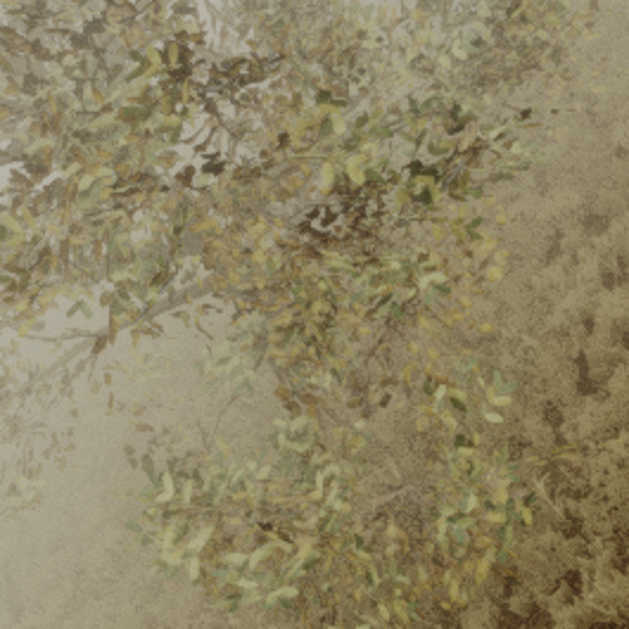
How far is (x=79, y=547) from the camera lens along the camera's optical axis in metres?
13.9

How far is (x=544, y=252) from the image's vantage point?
10.4 m

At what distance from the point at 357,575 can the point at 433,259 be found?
2.34 metres

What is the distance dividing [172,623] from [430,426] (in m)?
4.38

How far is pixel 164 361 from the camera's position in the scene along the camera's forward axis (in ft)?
28.4

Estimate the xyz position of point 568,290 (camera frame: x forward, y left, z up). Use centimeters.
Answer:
(937, -320, 35)

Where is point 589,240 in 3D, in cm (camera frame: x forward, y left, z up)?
(990, -370, 104)

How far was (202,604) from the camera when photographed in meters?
10.6

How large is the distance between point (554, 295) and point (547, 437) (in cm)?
193

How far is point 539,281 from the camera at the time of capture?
9.70m

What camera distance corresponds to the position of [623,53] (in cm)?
1165

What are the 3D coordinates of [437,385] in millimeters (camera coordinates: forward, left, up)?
(6265, -1025, -528)

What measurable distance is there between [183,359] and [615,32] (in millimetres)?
10722

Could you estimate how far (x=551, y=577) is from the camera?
731 cm

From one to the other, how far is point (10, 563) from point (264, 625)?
7949mm

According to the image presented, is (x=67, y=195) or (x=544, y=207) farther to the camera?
(x=544, y=207)

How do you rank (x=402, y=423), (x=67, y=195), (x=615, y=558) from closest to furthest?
(x=67, y=195), (x=615, y=558), (x=402, y=423)

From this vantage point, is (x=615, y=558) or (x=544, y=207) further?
(x=544, y=207)

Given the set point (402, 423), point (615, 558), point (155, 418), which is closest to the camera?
point (615, 558)

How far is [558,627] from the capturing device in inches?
260

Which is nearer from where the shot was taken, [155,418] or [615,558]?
[615,558]

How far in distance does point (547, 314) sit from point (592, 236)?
4.53ft

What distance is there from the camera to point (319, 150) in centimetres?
655
